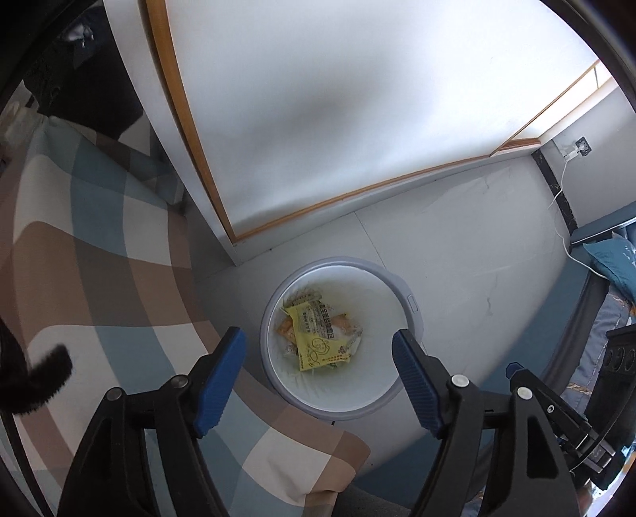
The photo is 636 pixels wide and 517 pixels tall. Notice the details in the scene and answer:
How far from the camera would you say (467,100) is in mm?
240

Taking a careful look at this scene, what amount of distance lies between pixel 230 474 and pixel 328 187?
392 mm

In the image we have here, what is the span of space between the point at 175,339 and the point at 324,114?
246 mm

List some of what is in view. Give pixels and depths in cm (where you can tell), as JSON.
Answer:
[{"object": "teal cushion", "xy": [612, 259]}, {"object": "white round bin", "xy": [406, 294], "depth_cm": 31.4}, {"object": "white cable", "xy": [565, 246]}, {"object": "yellow snack wrapper", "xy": [318, 338], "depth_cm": 46.1}]

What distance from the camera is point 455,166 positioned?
554mm

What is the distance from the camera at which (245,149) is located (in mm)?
202

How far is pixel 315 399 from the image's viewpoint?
28.8 cm

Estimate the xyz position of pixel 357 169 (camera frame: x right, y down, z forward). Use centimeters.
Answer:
(6.4, -16.1, 35.9)

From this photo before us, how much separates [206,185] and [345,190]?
27.3 centimetres

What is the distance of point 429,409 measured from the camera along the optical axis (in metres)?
0.068

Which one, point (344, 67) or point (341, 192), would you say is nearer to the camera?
point (344, 67)

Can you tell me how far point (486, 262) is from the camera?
2.050 ft

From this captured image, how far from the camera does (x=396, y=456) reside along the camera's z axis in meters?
0.469

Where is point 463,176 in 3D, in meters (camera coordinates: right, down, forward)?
(0.493, -0.319, 0.675)

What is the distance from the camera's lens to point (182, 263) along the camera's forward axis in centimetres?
25.3

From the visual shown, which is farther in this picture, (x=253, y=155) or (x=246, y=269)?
(x=246, y=269)

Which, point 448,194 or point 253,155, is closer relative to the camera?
point 253,155
